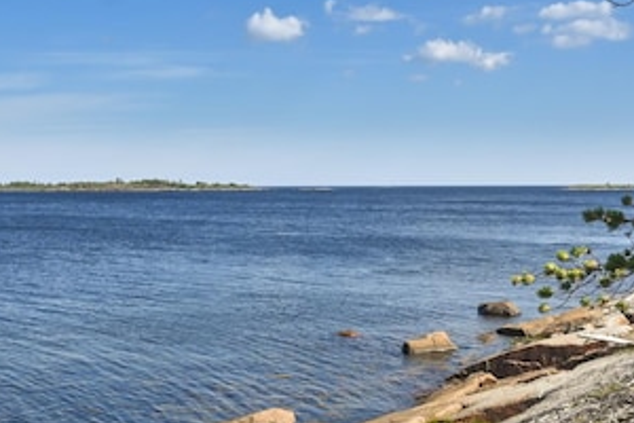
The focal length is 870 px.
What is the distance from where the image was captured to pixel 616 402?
9373 millimetres

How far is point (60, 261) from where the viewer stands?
57.7 meters

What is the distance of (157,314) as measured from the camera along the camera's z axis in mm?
35466

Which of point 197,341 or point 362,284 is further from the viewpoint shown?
point 362,284

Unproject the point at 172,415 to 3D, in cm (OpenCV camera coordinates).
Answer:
(-360, 507, 2103)

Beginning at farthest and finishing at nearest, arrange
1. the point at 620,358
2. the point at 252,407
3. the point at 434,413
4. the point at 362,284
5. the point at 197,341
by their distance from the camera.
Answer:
the point at 362,284
the point at 197,341
the point at 252,407
the point at 434,413
the point at 620,358

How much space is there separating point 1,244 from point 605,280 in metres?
74.2

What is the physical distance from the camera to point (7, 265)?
2141 inches

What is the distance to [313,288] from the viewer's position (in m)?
44.6

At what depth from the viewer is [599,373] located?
13.2m

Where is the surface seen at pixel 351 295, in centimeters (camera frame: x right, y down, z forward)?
(168, 413, 4267)

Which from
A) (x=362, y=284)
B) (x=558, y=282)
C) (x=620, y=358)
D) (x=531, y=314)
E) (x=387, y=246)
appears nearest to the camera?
(x=558, y=282)

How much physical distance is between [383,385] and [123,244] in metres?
52.3

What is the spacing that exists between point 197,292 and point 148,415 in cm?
2111

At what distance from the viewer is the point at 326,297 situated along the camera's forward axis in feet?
137

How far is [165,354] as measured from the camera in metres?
27.7

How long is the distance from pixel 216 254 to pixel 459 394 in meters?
44.4

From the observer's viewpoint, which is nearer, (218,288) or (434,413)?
(434,413)

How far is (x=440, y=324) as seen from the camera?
35730mm

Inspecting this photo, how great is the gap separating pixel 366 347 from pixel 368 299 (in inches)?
440

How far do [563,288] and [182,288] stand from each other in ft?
130

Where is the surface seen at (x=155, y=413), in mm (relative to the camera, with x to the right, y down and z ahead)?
(-4044, 5052, 21157)

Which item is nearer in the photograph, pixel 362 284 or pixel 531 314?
pixel 531 314
